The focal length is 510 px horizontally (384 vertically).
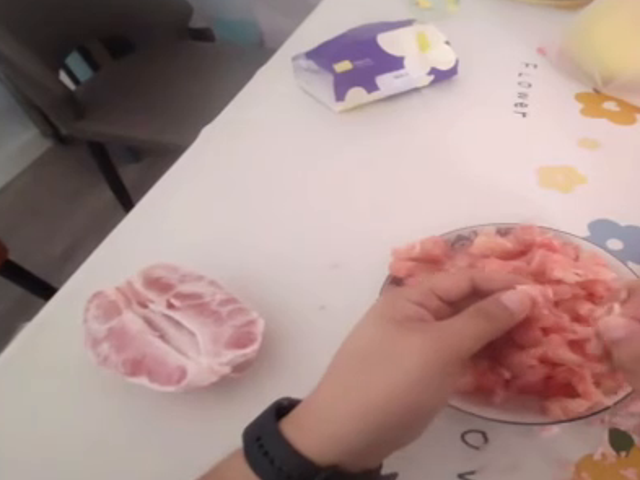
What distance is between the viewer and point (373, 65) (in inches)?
22.33

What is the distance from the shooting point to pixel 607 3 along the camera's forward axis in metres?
0.49

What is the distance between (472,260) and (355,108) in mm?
325

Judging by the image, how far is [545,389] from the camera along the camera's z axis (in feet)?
0.96

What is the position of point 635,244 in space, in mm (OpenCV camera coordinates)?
(280, 6, 396)

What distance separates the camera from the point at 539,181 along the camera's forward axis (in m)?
0.47

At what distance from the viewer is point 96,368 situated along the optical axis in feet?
1.23

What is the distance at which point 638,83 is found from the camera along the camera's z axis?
1.552 feet

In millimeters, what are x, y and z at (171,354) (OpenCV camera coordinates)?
(-83, 93, 352)

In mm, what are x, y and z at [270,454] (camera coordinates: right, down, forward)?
(-18, 123, 235)

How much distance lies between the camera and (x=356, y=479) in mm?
238

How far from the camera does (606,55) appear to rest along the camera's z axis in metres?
0.50

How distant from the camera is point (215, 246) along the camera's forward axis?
472mm
